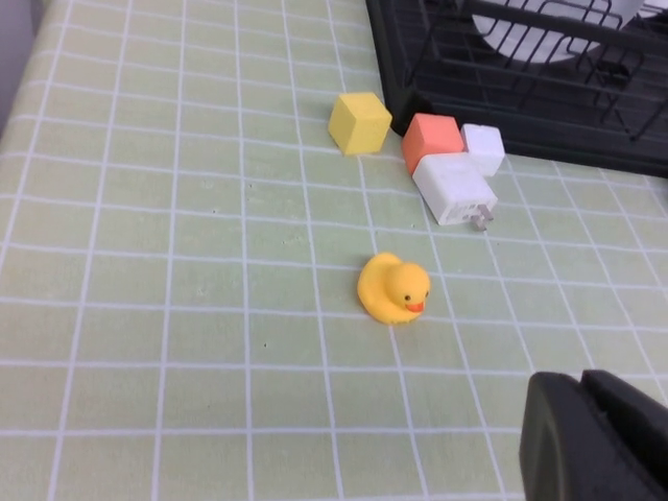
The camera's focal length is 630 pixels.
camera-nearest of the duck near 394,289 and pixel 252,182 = the duck near 394,289
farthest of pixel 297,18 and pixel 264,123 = pixel 297,18
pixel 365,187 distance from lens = 20.0 inches
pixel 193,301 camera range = 15.7 inches
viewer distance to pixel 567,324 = 18.2 inches
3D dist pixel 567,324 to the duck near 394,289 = 5.8 inches
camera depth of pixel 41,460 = 12.5 inches
